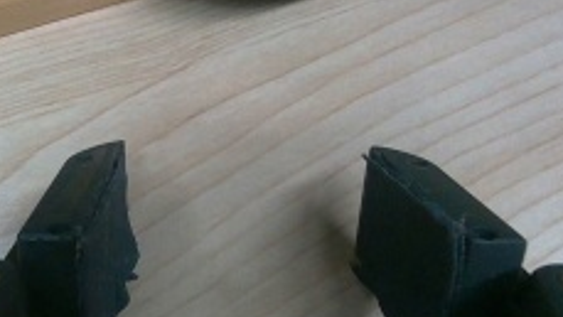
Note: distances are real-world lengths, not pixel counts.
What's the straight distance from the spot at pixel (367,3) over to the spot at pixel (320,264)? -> 7.6 cm
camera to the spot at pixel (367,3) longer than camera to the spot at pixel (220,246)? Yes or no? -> yes
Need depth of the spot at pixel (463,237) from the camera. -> 7.0 cm
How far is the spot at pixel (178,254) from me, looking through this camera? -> 10.5 cm
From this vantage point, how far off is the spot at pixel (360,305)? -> 10.6 cm
